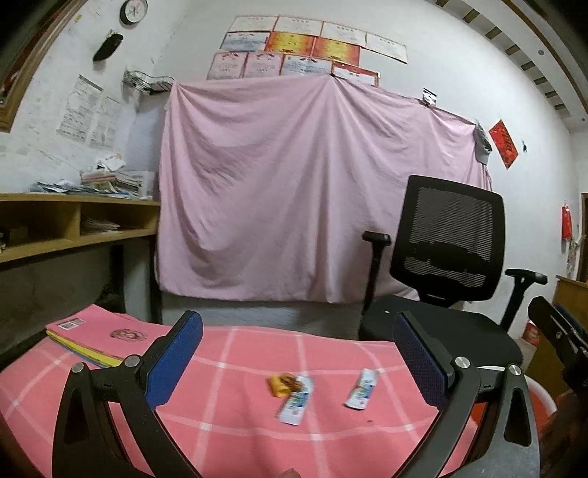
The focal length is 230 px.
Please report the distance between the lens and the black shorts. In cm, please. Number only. Not in frame.
Check whether the camera can see a white wrapper. True or false? True.
Report the point-to-point distance between the worktop at pixel (235, 434) and the point at (239, 314). In cm, please. Number only. 97.6
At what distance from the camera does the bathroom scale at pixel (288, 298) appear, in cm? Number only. Not found.
